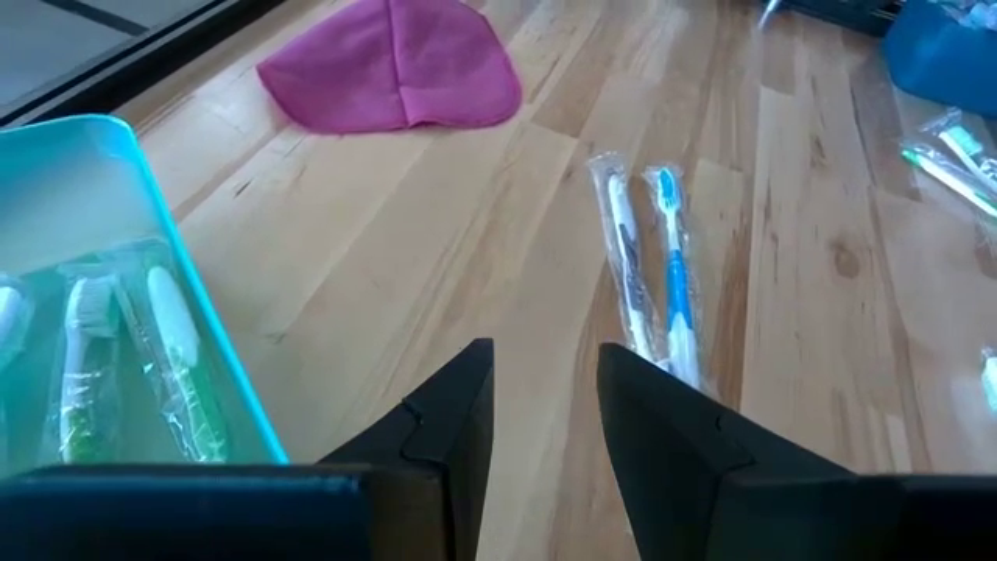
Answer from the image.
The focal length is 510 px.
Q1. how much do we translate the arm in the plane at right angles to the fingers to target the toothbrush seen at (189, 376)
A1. Along its own axes, the gripper should go toward the toothbrush seen at (189, 376) by 14.1 cm to the left and 5.2 cm down.

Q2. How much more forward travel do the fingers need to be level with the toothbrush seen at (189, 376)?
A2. Along the gripper's pointing direction, the toothbrush seen at (189, 376) lies ahead of the fingertips by 8.7 cm.

